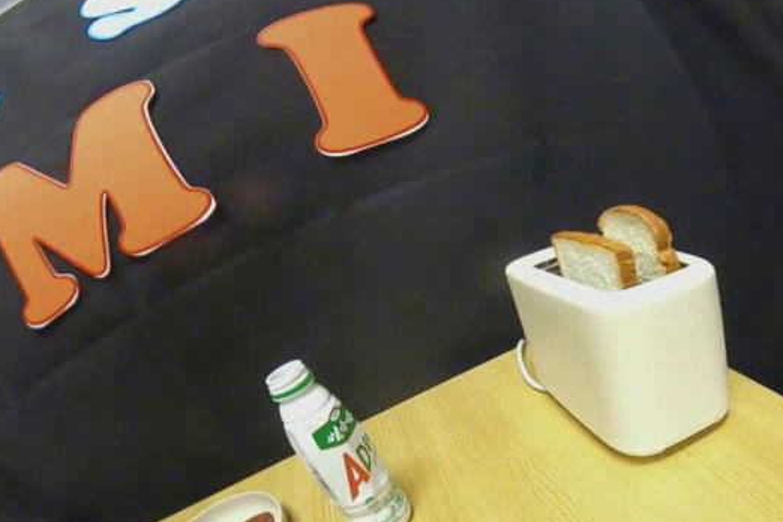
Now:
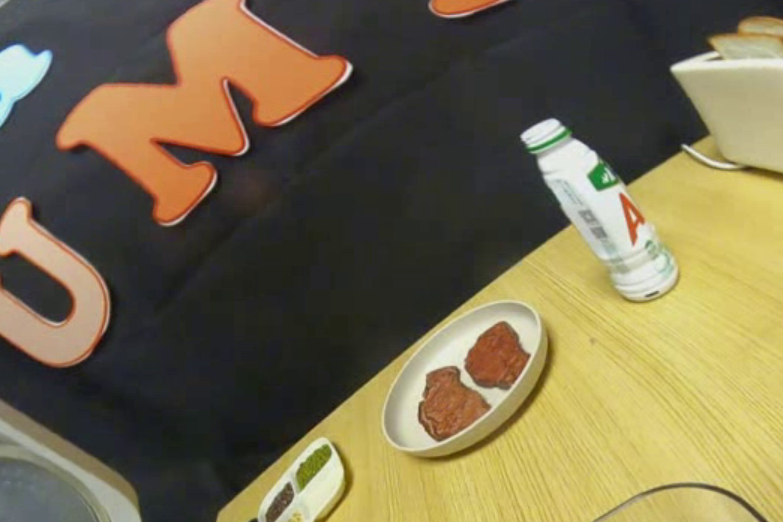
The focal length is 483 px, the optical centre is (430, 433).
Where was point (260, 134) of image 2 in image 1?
[121, 260]
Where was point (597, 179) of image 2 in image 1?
[322, 437]
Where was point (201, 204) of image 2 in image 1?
[62, 316]
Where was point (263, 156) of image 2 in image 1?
[120, 284]
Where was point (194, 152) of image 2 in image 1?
[64, 263]
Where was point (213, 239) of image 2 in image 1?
[69, 349]
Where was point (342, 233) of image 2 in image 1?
[173, 373]
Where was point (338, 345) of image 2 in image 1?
[157, 467]
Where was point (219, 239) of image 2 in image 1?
[73, 350]
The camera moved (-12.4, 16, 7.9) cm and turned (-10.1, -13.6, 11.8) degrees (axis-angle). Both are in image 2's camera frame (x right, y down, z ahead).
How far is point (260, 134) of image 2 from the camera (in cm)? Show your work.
Same point in image 1: (121, 260)
Lens distortion: too large to triangulate
Depth by eye ~ 48.7 cm
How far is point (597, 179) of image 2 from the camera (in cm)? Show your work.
Same point in image 1: (322, 437)
Lens distortion: too large to triangulate
Depth by eye ~ 29.9 cm
